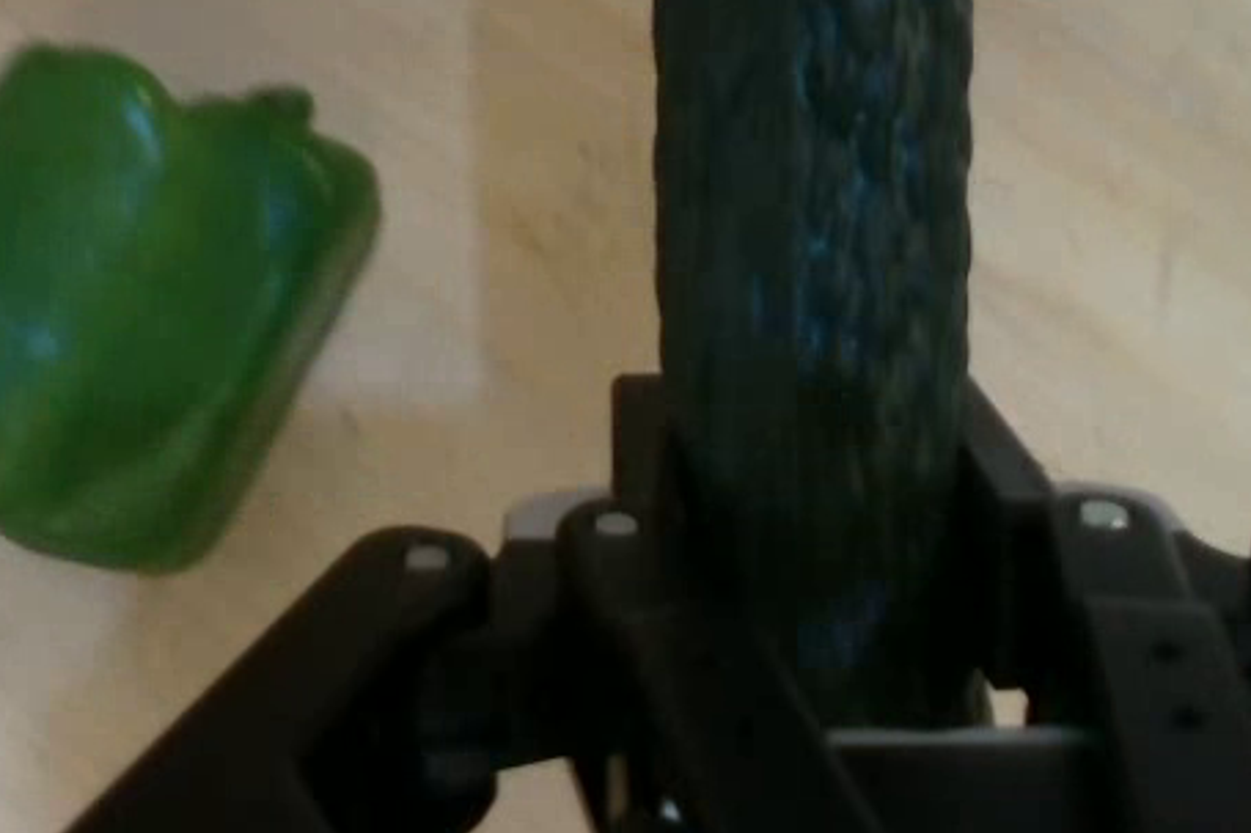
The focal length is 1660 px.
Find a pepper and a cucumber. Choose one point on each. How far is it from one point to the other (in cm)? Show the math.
Pepper: at (103, 309), depth ≈ 25.2 cm
Cucumber: at (817, 75), depth ≈ 14.3 cm
Gap across the image ≈ 9.1 cm
Depth gap = 25.2 - 14.3 = 10.9 cm
Total distance = sqrt(gap across the image^2 + depth gap^2) = sqrt(9.1^2 + 10.9^2) = 14.2 cm
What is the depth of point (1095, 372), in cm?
30.0
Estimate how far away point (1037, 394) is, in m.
0.299
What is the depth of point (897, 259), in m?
0.145
